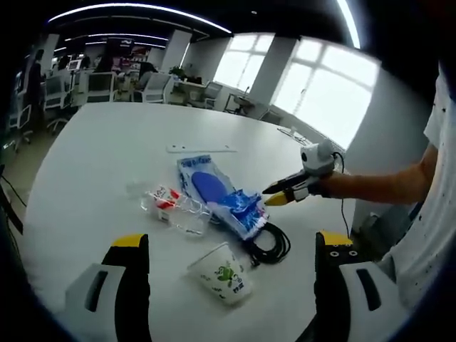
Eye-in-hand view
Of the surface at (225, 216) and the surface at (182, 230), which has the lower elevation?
The surface at (182, 230)
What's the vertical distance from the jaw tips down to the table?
Approx. 5.6 inches
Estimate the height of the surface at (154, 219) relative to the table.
Approx. 0.0 inches
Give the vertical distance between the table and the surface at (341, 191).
Approx. 6.2 inches
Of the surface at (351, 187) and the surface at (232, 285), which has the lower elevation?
The surface at (232, 285)
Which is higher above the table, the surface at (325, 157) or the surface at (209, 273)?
The surface at (325, 157)
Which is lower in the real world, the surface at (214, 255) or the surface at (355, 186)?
The surface at (214, 255)
